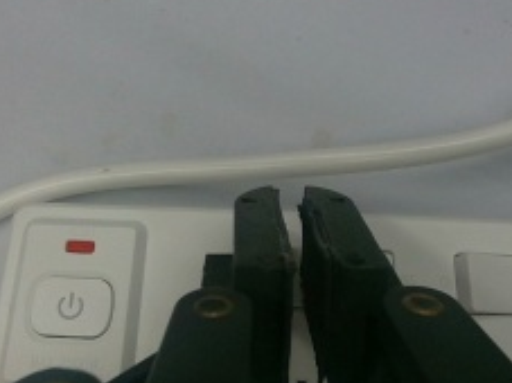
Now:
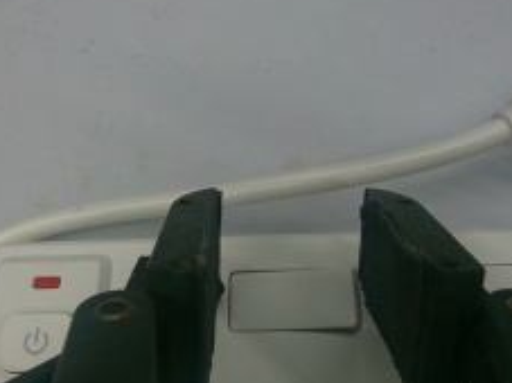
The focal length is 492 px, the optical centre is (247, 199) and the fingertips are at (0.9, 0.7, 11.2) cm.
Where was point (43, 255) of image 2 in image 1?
[75, 218]
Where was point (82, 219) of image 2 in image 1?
[107, 181]
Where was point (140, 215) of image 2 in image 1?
[167, 180]
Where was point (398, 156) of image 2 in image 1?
[432, 142]
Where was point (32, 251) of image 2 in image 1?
[63, 213]
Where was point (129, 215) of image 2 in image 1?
[155, 180]
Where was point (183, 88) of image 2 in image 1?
[211, 50]
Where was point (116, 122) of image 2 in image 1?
[139, 80]
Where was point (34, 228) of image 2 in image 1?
[58, 187]
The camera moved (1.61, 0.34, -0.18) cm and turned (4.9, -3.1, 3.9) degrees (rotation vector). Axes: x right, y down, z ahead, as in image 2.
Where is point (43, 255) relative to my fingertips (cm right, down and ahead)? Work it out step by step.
Same point in image 1: (75, 218)
Lens distortion: small
Corrected for the turn = (75, 218) rotated by (-4.9, 3.1, -3.9) degrees = (106, 270)
Disparity in x = 106 - 43 = 63 px
Pixels from centre = 106 - 247 = -141 px
Depth = (focal length * move right - pixels from centre * move ahead) / disparity = (492 * 1.61 - (-141) * (-0.18)) / 63 = (792.12 - 25.38) / 63 = 766.74 / 63 = 12.2 cm
Right of the camera = (x - centre x) * depth / focal length = (43 - 247) * 12.2 / 492 = -5.1 cm
Down from the camera = (y - centre y) * depth / focal length = (255 - 199) * 12.2 / 492 = 1.4 cm
Offset = (right, down, depth) - fingertips = (-5.1, 1.4, 12.2) - (0.9, 0.7, 11.2) = (-6.0, 0.7, 1.0) cm
Between the fingers? no
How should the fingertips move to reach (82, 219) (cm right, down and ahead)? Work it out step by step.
Same point in image 1: (107, 181)
Lens distortion: small
Corrected for the turn = (107, 181) rotated by (-4.9, 3.1, -3.9) degrees = (136, 232)
Disparity in x = 136 - 82 = 54 px
Pixels from centre = 136 - 247 = -111 px
Depth = (focal length * move right - pixels from centre * move ahead) / disparity = (492 * 1.61 - (-111) * (-0.18)) / 54 = (792.12 - 19.98) / 54 = 772.14 / 54 = 14.3 cm
Right of the camera = (x - centre x) * depth / focal length = (82 - 247) * 14.3 / 492 = -4.8 cm
Down from the camera = (y - centre y) * depth / focal length = (219 - 199) * 14.3 / 492 = 0.6 cm
Offset = (right, down, depth) - fingertips = (-4.8, 0.6, 14.3) - (0.9, 0.7, 11.2) = (-5.7, -0.1, 3.1) cm
Between the fingers? no
